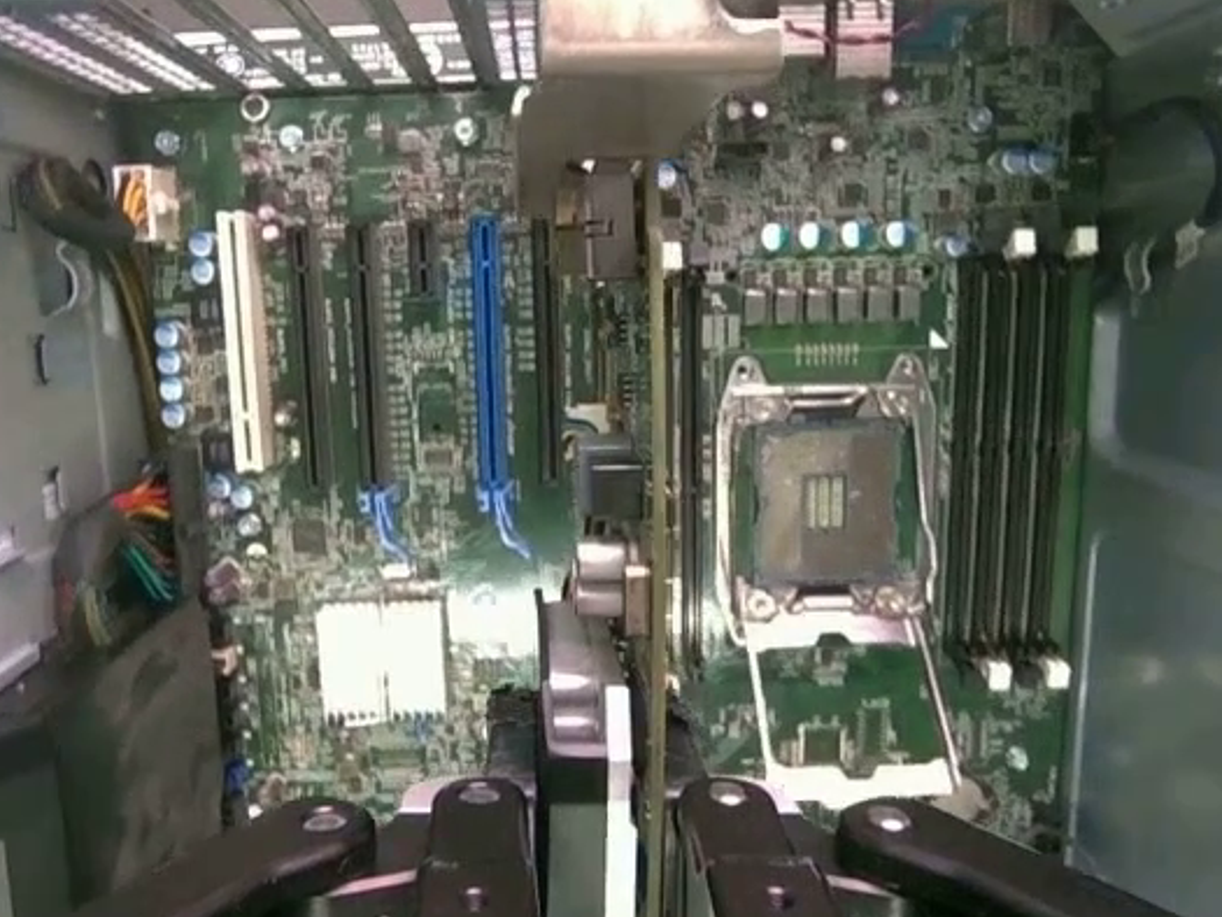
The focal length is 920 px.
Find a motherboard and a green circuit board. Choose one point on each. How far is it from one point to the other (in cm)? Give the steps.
Motherboard: pixel (394, 368), depth: about 31.4 cm
Green circuit board: pixel (825, 150), depth: about 30.1 cm
Gap in the image plane: about 16.0 cm
Depth gap = 31.4 - 30.1 = 1.3 cm
Straight-line distance = sqrt(gap in the image plane^2 + depth gap^2) = sqrt(16.0^2 + 1.3^2) = 16.1 cm
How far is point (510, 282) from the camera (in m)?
0.309
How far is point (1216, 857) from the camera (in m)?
0.255
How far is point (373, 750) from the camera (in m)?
0.335
